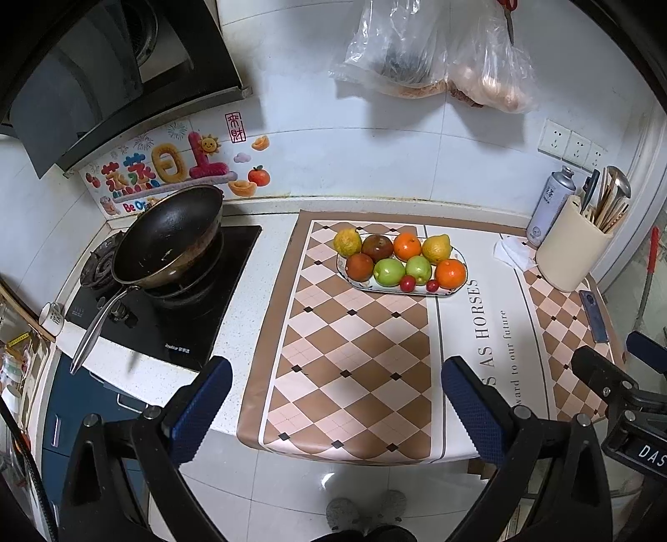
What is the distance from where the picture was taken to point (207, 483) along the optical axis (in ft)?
2.689

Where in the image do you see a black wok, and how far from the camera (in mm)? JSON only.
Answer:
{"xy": [167, 240], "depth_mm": 557}

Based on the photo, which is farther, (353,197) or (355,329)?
(353,197)

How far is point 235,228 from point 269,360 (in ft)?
1.314

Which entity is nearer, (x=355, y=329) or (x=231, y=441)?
(x=355, y=329)

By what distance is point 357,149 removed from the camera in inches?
20.77

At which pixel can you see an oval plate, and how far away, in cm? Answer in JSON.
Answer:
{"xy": [455, 253], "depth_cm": 51.9}

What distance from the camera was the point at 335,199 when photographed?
2.087 feet

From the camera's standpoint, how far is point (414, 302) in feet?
1.579

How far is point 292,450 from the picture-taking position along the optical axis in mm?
338

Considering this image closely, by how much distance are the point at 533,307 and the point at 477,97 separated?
448 mm

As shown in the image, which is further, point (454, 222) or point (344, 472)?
point (344, 472)

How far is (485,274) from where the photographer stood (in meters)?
0.509

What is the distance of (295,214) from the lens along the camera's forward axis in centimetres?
67.8

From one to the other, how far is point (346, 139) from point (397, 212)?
0.237 m

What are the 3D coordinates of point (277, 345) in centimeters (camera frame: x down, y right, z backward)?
(11.4, -10.5, -44.5)

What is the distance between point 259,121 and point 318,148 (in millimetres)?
153

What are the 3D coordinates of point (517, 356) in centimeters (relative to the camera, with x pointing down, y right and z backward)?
(14.1, 35.1, -38.4)

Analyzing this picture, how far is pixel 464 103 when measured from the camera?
387 millimetres
